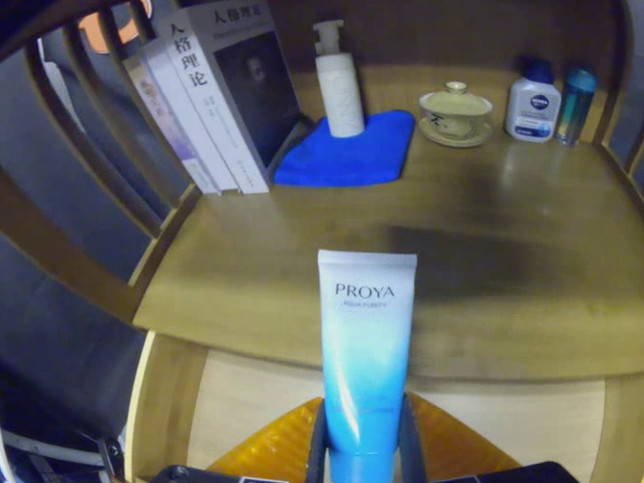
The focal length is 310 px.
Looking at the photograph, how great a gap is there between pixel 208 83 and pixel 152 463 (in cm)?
44.0

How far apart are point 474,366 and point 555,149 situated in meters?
0.316

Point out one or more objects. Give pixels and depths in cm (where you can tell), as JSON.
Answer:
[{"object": "tabletop", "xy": [283, 283], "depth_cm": 24.9}, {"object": "lidded cup", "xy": [456, 111], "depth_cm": 27.4}, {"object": "open drawer", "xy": [513, 422], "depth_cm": 21.1}, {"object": "white pump bottle", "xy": [340, 85], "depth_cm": 30.5}, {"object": "blue cloth", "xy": [345, 154]}, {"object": "blue-white tube", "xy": [367, 360], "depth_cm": 10.9}]

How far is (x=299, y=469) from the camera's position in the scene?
0.223 ft

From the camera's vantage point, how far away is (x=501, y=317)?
18.3 centimetres

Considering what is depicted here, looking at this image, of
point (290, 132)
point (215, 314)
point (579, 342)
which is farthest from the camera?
point (290, 132)

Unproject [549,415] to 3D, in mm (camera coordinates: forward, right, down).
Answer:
(200, 227, 199)

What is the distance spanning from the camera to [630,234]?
185 mm

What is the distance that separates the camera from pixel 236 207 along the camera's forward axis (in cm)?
33.4

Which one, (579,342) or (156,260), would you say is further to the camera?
(156,260)

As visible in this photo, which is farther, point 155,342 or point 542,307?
point 155,342

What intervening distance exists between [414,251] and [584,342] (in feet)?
0.527

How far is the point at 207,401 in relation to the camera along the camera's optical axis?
30.9 cm

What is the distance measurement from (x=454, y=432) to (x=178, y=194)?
376mm

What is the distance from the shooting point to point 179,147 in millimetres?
307

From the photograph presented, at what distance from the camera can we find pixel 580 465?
141mm

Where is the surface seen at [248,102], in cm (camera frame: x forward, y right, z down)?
(28.5, -8.1, -16.7)

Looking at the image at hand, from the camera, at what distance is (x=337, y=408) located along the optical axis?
10.8cm
